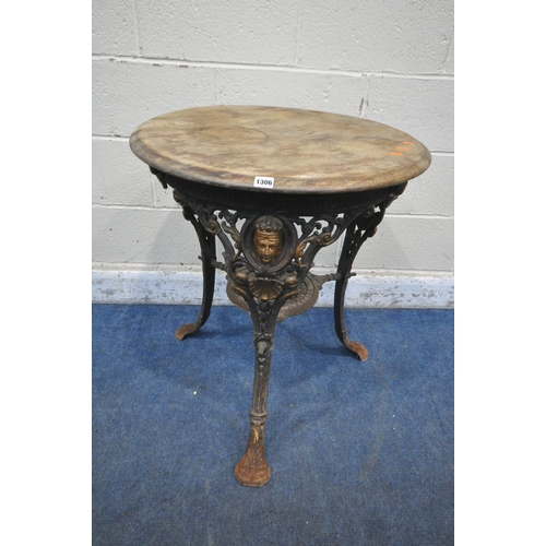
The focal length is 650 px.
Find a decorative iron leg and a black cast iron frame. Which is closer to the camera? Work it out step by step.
Decorative iron leg: at (259, 411), depth ≈ 145.8 cm
Black cast iron frame: at (277, 274), depth ≈ 128.0 cm
Compare the depths: 128.0 < 145.8
Closer to the camera: black cast iron frame
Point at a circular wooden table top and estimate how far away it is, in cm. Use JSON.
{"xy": [279, 150], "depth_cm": 128.2}
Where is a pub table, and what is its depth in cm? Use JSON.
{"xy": [277, 211], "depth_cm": 121.8}
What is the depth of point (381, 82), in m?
1.80
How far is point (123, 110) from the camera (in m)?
1.79
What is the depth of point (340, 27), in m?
1.72
